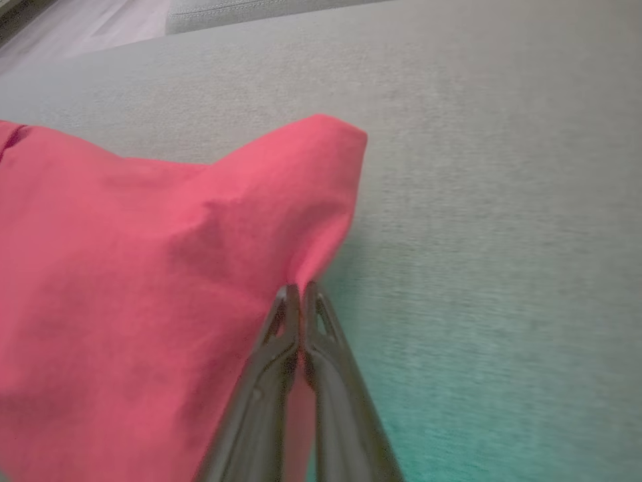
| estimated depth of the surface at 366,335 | 0.13 m. |
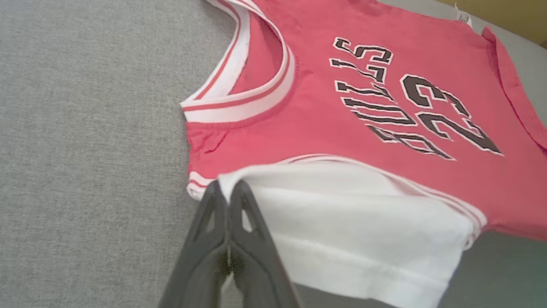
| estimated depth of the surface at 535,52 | 0.61 m. |
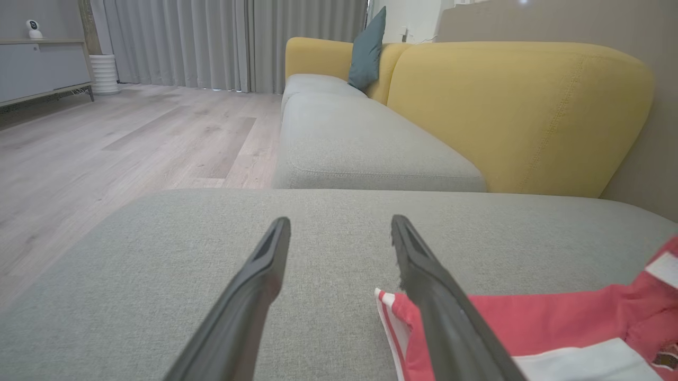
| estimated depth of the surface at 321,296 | 0.24 m. |
